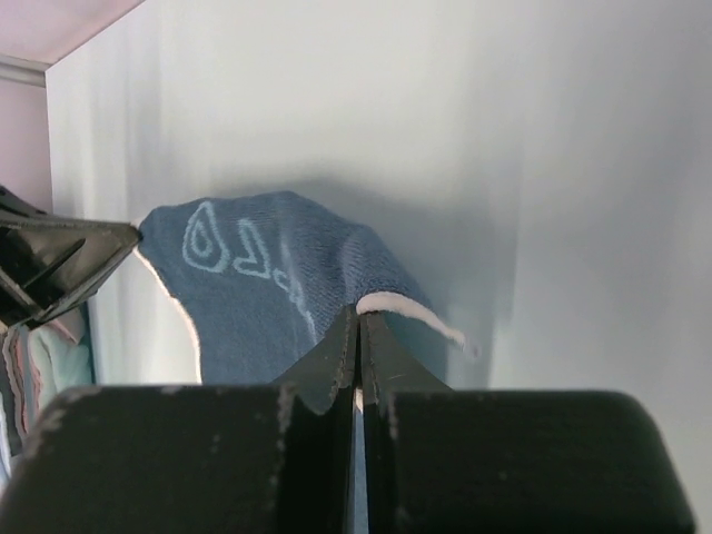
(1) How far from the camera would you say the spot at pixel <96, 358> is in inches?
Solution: 22.1 in
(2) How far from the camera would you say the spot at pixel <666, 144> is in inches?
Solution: 6.4 in
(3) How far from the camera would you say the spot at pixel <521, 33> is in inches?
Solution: 7.7 in
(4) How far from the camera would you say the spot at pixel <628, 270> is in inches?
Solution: 6.7 in
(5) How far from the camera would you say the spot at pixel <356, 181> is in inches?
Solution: 10.3 in
